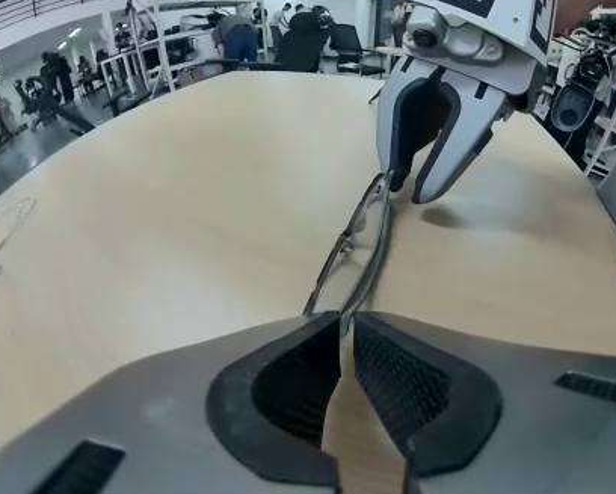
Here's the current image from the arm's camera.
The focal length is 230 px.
Q: The point at (372, 301) is how far from the point at (370, 254)?
1) 5.7 cm 2) 2.5 cm 3) 3.8 cm
A: 3
Q: Report the depth value at the point at (313, 280).
1) 32.0 cm 2) 15.8 cm 3) 7.8 cm
A: 2
Q: Of the point at (385, 126) and the point at (372, 301), which one is farther from the camera?
1) the point at (372, 301) 2) the point at (385, 126)
A: 2
Q: does the camera sit more than 8 cm from the point at (337, 289)
1) No 2) Yes
A: 2
Q: I want to know how far the point at (412, 62) is from the camera.
1) 7.1 cm 2) 13.4 cm 3) 25.3 cm 4) 3.7 cm
A: 2
